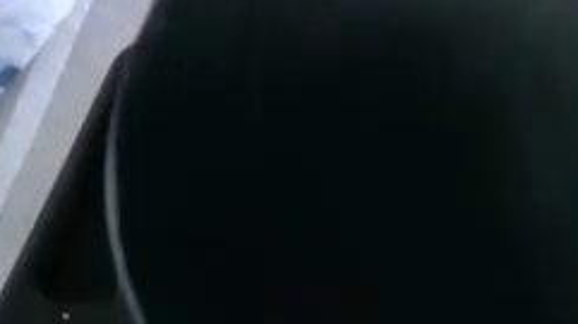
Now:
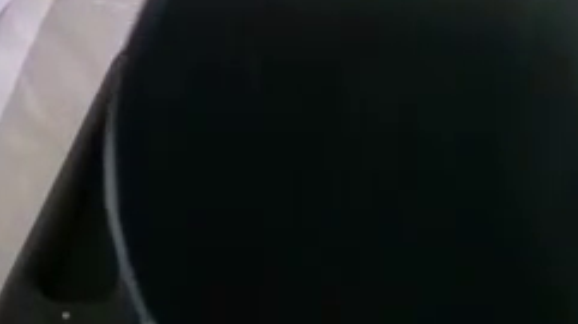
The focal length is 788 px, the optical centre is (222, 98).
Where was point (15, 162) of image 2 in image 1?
[51, 156]
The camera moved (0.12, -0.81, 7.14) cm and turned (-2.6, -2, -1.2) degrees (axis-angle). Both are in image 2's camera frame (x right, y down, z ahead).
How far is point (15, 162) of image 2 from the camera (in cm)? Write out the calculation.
Same point in image 1: (51, 156)
Lens distortion: small
Corrected for the turn = (51, 156) rotated by (2.6, 2, 1.2) degrees = (79, 117)
Parallax in x = 79 - 15 = 64 px
Pixels from centre = 79 - 222 = -143 px
Depth = (focal length * move right - pixels from centre * move ahead) / parallax = (788 * 0.12 - (-143) * 7.14) / 64 = (94.56 - (-1021.02)) / 64 = 1115.58 / 64 = 17.4 cm
